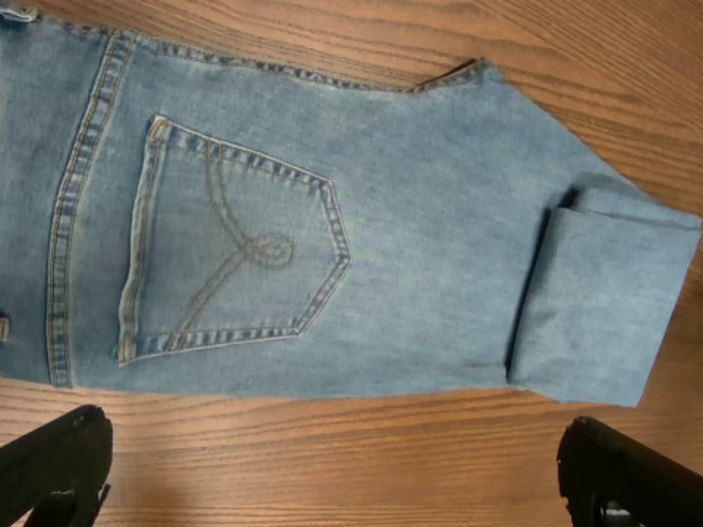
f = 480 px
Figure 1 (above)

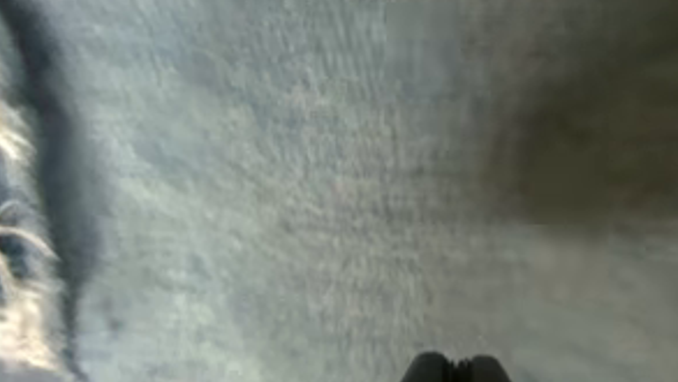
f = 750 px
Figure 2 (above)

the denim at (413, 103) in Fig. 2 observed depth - 13.8cm
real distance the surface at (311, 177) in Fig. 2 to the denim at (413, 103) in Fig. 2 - 2.9cm
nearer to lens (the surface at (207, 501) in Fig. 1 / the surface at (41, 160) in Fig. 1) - The surface at (41, 160) in Fig. 1
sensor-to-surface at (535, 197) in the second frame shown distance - 13.8cm
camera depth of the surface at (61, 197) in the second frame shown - 18.1cm
